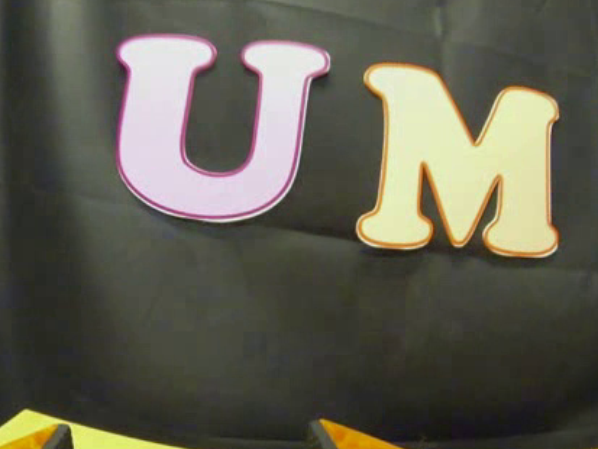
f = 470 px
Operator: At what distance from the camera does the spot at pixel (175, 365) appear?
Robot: 0.569 m
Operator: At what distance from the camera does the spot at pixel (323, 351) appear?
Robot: 0.584 m
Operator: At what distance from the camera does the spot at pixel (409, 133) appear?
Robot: 0.607 m
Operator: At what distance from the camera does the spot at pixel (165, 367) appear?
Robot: 0.568 m
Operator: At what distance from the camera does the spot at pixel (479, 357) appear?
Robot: 0.594 m
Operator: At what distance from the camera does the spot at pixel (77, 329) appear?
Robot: 0.568 m
